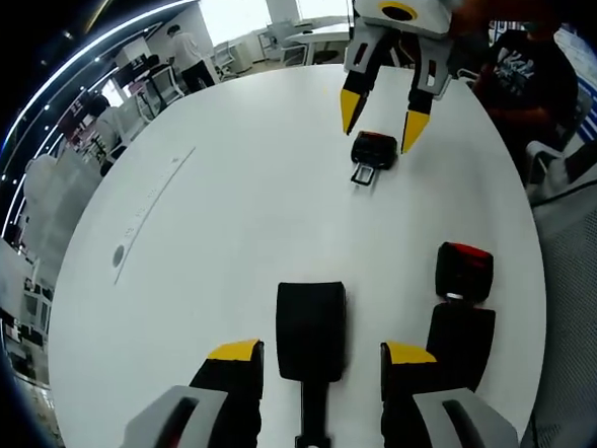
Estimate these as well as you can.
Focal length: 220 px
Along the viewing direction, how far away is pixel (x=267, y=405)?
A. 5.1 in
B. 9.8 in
A
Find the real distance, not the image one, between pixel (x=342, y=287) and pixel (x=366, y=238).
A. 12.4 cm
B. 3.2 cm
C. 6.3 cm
C
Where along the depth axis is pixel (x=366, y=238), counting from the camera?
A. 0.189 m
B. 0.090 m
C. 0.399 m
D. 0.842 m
A
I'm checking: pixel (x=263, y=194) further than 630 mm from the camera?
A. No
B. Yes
A
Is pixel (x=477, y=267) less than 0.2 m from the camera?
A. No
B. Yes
B
